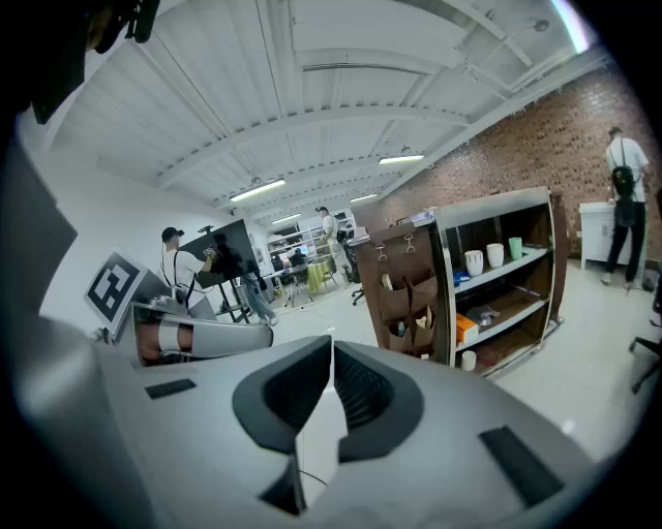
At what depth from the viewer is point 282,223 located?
4545 mm

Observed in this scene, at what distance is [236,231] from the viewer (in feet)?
6.052

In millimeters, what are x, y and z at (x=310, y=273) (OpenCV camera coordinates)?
(-491, 228, 3444)

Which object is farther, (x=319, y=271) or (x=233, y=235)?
(x=319, y=271)

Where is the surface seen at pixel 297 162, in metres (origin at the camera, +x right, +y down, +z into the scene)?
(-0.748, -2.124, 2.921)

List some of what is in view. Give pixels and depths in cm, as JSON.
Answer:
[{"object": "pockets", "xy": [403, 301], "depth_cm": 50.7}]

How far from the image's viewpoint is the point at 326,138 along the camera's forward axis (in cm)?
233.8

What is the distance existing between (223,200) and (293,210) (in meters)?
1.945

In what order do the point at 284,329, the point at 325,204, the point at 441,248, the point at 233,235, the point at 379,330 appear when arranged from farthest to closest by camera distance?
the point at 325,204 → the point at 284,329 → the point at 233,235 → the point at 379,330 → the point at 441,248

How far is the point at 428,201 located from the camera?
366.2cm

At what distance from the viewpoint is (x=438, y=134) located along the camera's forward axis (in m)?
2.427

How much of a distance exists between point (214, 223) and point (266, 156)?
2.110 meters

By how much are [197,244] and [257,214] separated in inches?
108.79

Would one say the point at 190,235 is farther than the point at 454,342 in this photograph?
Yes

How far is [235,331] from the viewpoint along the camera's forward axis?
107 mm

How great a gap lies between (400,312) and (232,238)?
6.970 feet

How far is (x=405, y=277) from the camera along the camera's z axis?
20.29 inches

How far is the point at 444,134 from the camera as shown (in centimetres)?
238.1
